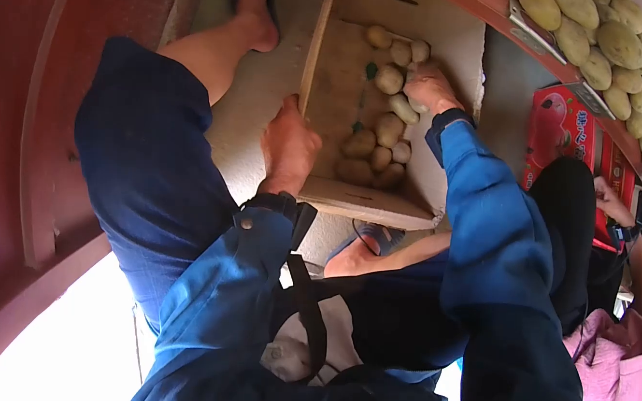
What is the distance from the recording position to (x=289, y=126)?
0.395 metres

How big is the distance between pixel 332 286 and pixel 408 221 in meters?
0.157

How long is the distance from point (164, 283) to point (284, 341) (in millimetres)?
167

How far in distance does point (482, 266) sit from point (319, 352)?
0.219 metres

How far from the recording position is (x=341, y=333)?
379mm

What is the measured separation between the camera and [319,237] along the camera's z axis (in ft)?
2.303

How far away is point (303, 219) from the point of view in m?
0.406

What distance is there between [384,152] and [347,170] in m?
0.091

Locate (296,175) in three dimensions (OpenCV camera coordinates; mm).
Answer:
(-31, -33, 381)

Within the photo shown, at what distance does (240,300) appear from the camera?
10.59 inches

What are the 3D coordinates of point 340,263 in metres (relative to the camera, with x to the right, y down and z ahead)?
(0.042, 0.135, 0.630)

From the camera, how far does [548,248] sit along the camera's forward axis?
0.781 feet

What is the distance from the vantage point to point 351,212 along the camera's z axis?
1.503 feet

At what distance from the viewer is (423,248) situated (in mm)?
457

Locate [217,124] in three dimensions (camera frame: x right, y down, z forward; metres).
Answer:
(-0.222, -0.172, 0.611)

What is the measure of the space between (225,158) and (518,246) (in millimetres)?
585

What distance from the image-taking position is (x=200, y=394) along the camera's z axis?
185 millimetres
